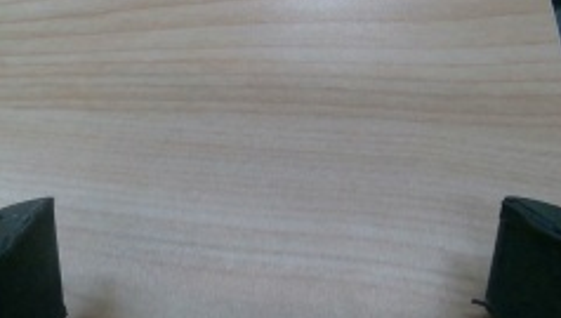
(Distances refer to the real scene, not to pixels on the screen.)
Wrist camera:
Checking: how far is the point at column 225, row 50 from the point at column 559, row 88?

I'd say 3.2in.

Depth reading at the point at column 559, row 88?

5.1in from the camera.

What depth does the camera see the point at column 484, row 314 at?

Depth: 4.0in.

The point at column 484, row 314 is how far from the point at column 43, row 109?

About 4.3in.

Give me the direct distance from the point at column 533, row 286 to the point at column 241, row 286.

They're about 2.0in apart.

